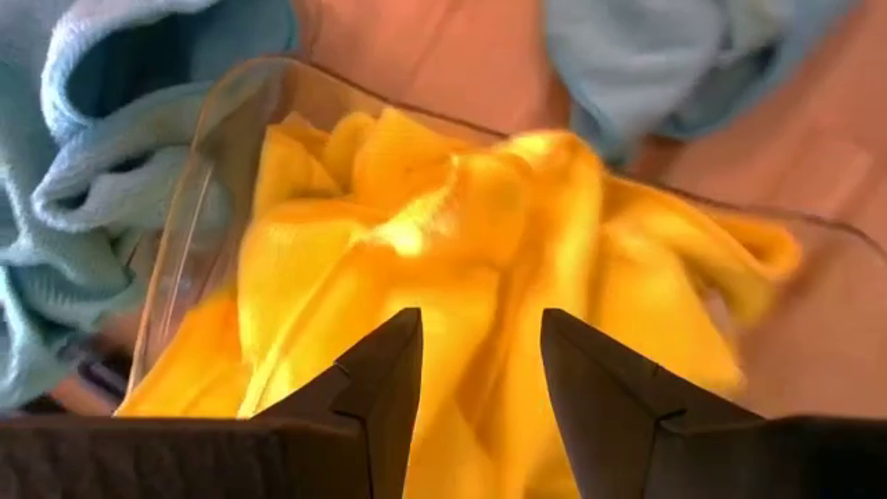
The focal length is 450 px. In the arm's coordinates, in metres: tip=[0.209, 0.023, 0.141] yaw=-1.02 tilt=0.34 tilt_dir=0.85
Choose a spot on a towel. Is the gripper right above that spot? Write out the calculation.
Towel: pixel (667, 64)
Going straight down, the gripper lands at: (492, 280)
Error right in the image ≈ 0.086 m
Error up in the image ≈ 0.110 m
Image right, in the arm's axes = (cos(yaw), sin(yaw)) = (cos(-1.02), sin(-1.02)) = (0.523, -0.852)
Image up, in the arm's axes = (-sin(yaw), cos(yaw)) = (0.852, 0.523)
Move = error right × image right + error up × image up = 0.086 × (0.523, -0.852) + 0.110 × (0.852, 0.523) = (0.139, -0.016) m
New position = tip + move = (0.209, 0.023) + (0.139, -0.016) = (0.348, 0.007) m
Length of the move = √(0.139² + (-0.016)²) = 0.140 m
Lined up (within 0.02 m)? 0.140 ≥ 0.02, so no
